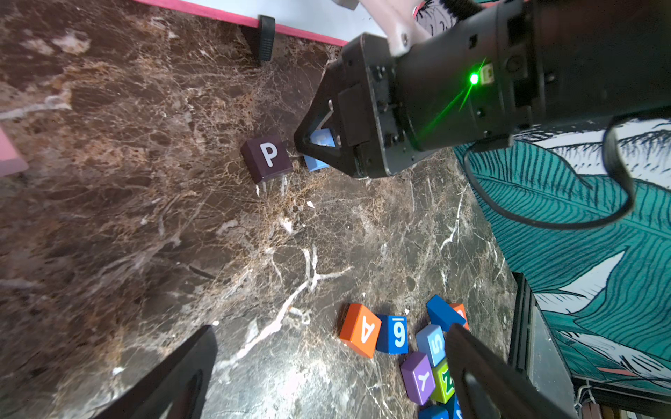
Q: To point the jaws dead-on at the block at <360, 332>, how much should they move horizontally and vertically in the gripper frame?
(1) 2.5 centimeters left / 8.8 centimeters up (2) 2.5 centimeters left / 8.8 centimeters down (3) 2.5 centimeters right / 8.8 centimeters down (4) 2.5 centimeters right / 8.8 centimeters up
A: 3
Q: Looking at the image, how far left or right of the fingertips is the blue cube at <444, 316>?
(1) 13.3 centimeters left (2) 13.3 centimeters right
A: 2
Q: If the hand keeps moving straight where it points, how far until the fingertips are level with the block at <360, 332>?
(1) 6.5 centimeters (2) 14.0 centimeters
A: 1
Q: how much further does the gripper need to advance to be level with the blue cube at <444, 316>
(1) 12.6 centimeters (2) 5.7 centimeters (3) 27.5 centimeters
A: 1
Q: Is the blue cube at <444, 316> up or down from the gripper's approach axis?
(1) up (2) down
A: 2
